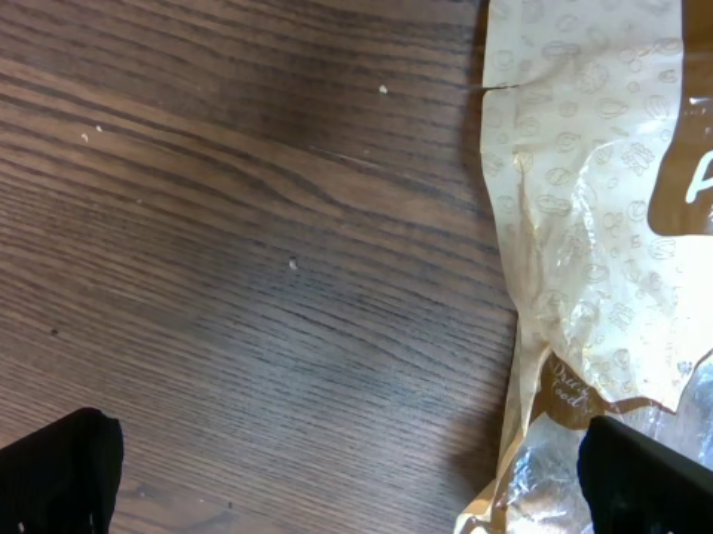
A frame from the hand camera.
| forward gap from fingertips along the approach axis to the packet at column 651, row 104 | 2 in |
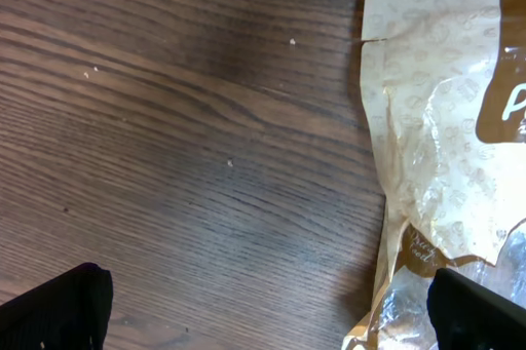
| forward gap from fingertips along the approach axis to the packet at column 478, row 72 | 2 in |
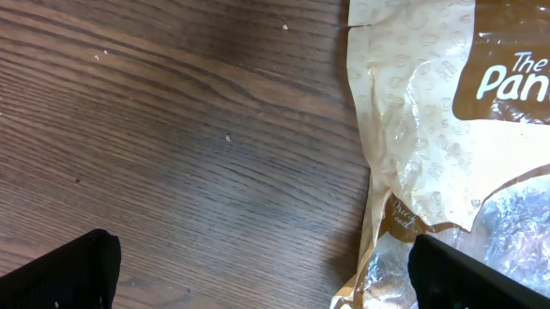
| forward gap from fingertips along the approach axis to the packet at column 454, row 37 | 2 in |
